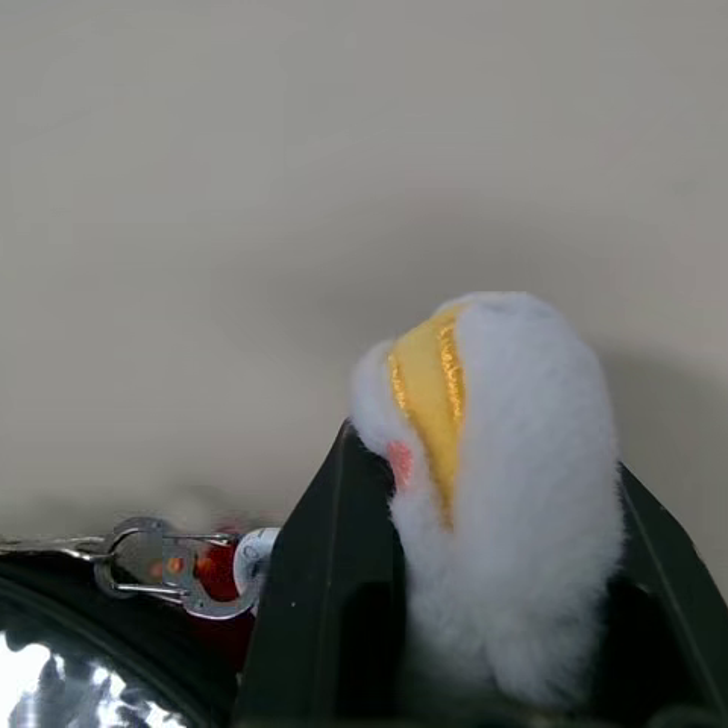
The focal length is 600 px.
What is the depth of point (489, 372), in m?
0.066
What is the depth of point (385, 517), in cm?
6.5
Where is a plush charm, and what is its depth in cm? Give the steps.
Pixel: (484, 408)
Opposite edges: (395, 523), (616, 485)
Span in the image = sqrt((616 - 395)^2 + (523 - 485)^2) = 224 px
Real span ≈ 2.4 cm
Distance = focal length * real span / span in the image = 600 * 2.4 / 224 = 6.4 cm
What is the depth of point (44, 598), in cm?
10.9
